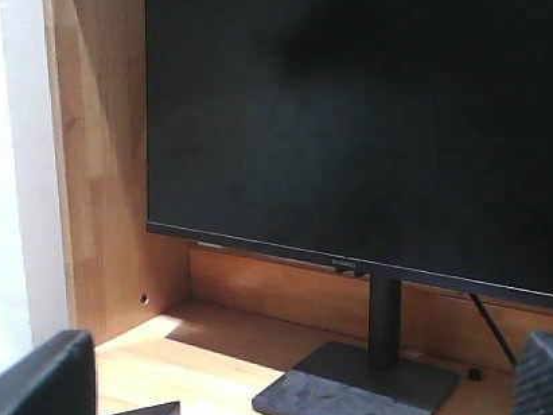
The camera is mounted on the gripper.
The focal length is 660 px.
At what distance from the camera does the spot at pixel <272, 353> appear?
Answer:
The depth is 0.817 m.
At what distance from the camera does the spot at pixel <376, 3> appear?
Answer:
The depth is 0.625 m.
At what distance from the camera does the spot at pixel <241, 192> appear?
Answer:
The depth is 0.752 m.
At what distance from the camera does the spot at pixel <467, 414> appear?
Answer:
The depth is 0.675 m.
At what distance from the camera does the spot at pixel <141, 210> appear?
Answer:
The depth is 0.878 m.
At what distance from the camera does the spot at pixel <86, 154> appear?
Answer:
The depth is 0.795 m.
